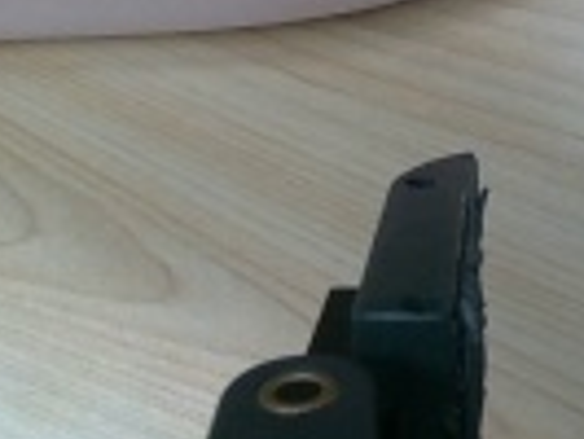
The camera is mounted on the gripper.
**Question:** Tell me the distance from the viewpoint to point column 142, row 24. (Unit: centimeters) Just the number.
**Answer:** 22.3

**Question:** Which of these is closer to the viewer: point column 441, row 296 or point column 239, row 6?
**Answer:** point column 441, row 296

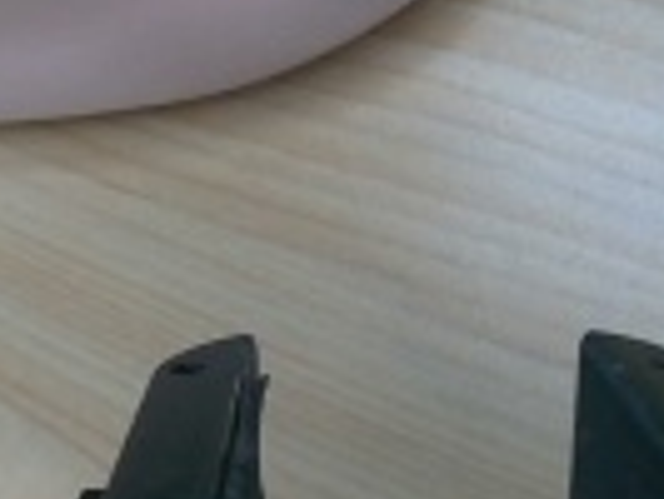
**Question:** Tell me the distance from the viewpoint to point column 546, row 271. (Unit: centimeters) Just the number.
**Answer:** 20.3

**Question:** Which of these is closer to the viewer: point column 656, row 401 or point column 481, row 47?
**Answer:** point column 656, row 401

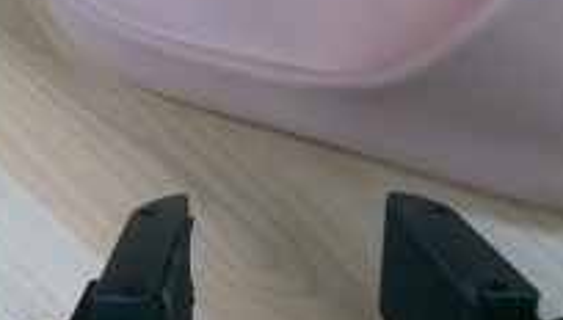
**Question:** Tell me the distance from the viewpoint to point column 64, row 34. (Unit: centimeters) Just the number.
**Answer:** 20.3

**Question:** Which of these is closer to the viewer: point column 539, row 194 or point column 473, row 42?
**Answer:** point column 473, row 42

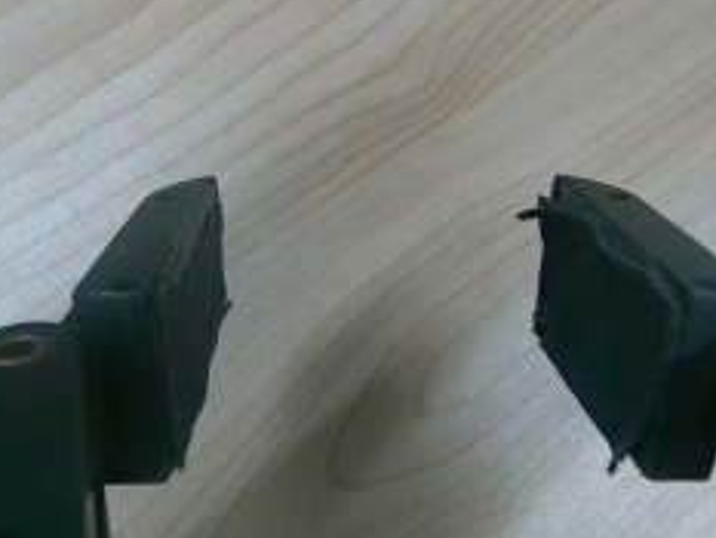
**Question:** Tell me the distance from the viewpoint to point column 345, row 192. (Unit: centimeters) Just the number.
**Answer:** 14.5

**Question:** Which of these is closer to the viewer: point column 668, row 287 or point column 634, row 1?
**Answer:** point column 668, row 287

